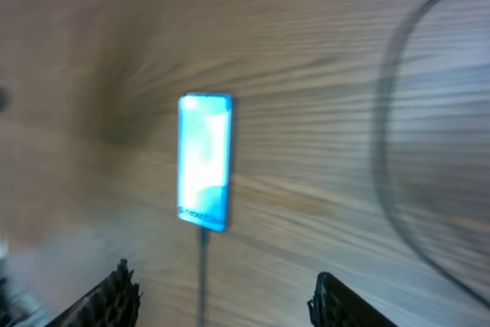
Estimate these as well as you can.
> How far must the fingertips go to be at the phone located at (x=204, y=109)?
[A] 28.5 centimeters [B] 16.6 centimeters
A
